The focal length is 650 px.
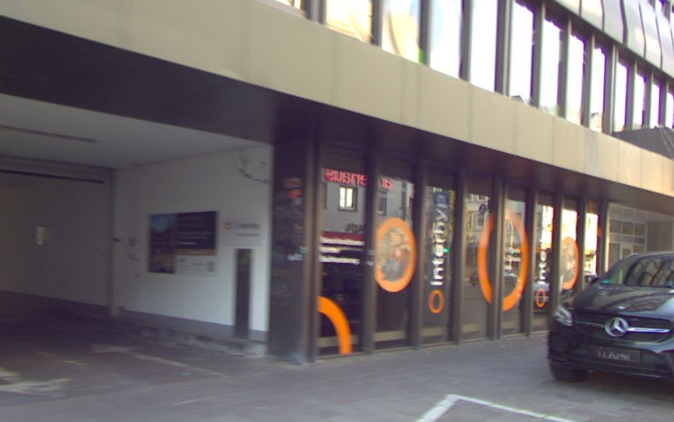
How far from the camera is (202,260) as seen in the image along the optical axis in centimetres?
1028

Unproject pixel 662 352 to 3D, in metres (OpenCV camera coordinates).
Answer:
(3.53, 1.51, 7.60)

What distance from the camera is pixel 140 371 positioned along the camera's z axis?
7.38 meters

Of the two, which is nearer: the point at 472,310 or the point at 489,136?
the point at 489,136

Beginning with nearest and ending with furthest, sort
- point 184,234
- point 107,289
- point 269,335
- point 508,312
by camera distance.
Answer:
point 269,335 → point 184,234 → point 107,289 → point 508,312

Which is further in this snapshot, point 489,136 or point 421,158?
point 421,158

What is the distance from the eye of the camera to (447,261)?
11.9 meters

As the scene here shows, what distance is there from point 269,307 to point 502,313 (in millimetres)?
5473

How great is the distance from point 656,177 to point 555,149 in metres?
4.40

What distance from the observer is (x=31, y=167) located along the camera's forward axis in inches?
424

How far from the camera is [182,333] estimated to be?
33.1 feet

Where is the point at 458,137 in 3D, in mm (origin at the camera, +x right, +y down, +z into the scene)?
(1559, -916, 9002)

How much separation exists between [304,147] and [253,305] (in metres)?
2.33

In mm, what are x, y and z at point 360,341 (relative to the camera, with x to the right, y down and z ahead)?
(339, 1901, 9844)

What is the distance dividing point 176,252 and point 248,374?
3.83 meters

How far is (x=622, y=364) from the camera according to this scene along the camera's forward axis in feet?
24.8

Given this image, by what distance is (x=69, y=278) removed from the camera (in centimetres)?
1339

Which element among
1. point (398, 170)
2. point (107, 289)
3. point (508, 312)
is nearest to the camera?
point (398, 170)

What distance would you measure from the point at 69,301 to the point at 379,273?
23.9 feet

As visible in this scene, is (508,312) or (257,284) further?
(508,312)

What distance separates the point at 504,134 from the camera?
9.66m

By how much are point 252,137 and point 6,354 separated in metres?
4.49

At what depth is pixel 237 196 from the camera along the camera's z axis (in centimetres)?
988
